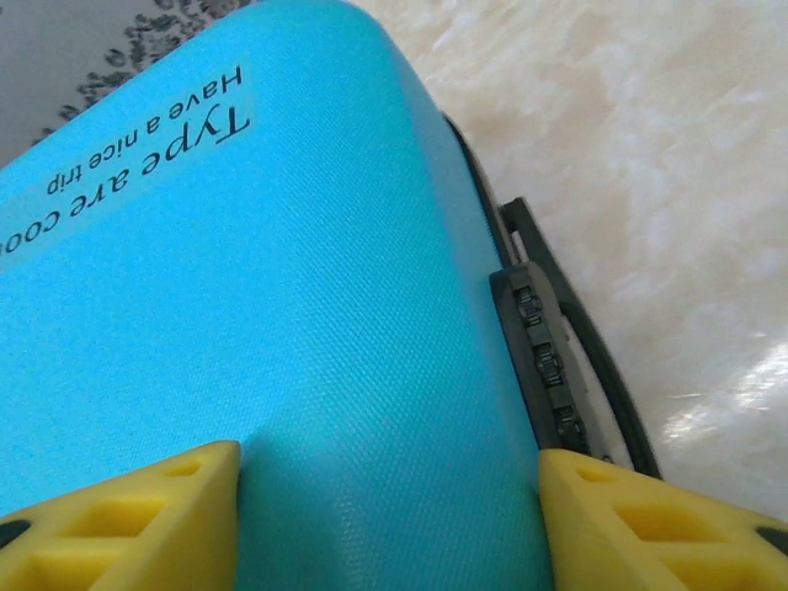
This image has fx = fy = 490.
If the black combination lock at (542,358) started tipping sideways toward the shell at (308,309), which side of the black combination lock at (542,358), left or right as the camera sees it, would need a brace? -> Left.
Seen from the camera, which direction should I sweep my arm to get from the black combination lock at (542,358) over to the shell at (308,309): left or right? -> Left.
